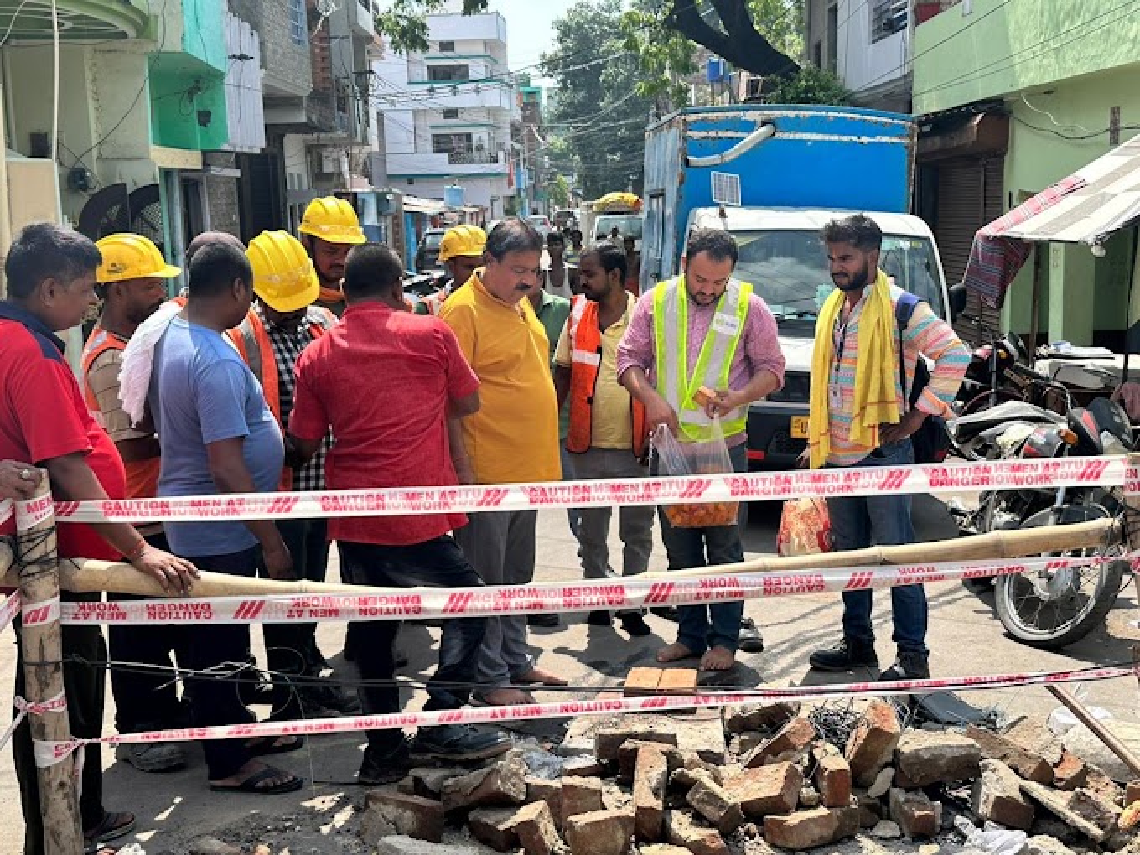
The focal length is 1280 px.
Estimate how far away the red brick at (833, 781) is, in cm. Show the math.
Edges: (833, 755), (833, 808)
Real size ≈ 16.7 cm
Apparent size = 808 - 755 = 53 px
Distance from the camera = focal length * real size / apparent size = 1280 * 16.7 / 53 = 403.3 cm
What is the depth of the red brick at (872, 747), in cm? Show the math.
Edges: (885, 701), (852, 785)
Real size ≈ 29.3 cm
Apparent size = sqrt((885 - 852)^2 + (785 - 701)^2) = 90 px
Distance from the camera = focal length * real size / apparent size = 1280 * 29.3 / 90 = 416.7 cm
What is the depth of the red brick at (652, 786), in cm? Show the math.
Edges: (654, 743), (645, 840)
Real size ≈ 30.6 cm
Apparent size = sqrt((654 - 645)^2 + (840 - 743)^2) = 97 px
Distance from the camera = focal length * real size / apparent size = 1280 * 30.6 / 97 = 403.8 cm
